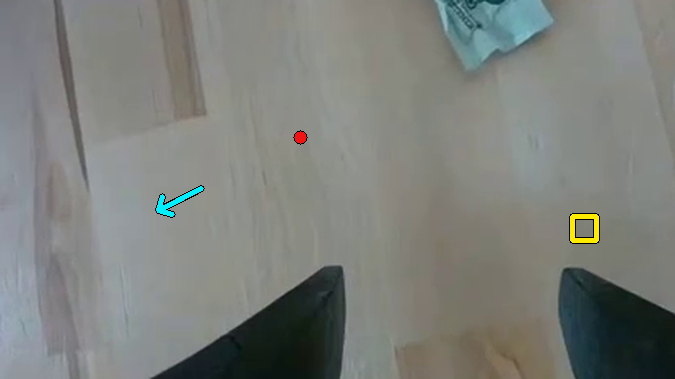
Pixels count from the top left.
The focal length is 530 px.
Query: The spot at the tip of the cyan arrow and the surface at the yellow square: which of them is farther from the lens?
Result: The spot at the tip of the cyan arrow
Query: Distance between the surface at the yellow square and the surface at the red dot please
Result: 8.7 cm
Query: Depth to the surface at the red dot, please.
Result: 16.2 cm
